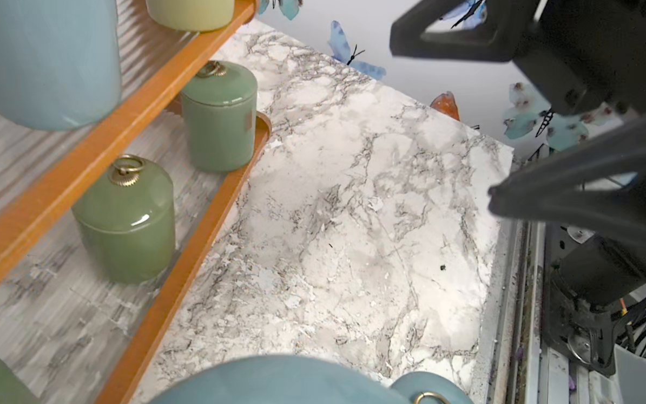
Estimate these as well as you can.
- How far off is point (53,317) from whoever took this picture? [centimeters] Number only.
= 26
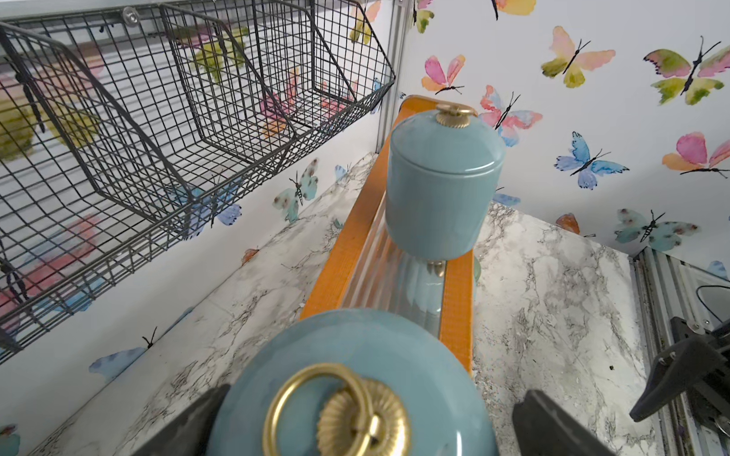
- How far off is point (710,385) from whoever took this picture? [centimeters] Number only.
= 24
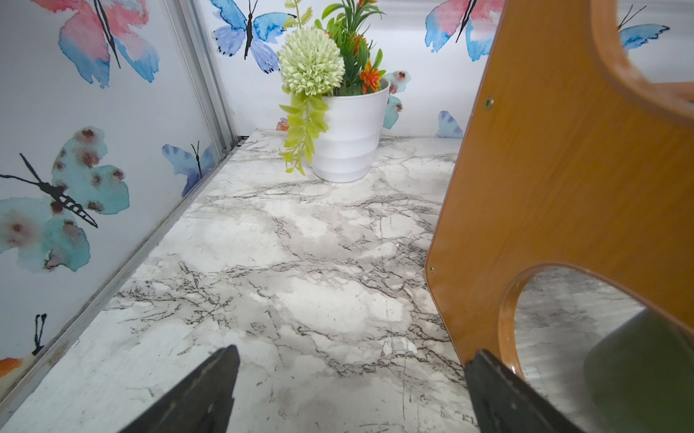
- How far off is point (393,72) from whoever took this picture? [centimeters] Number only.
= 40
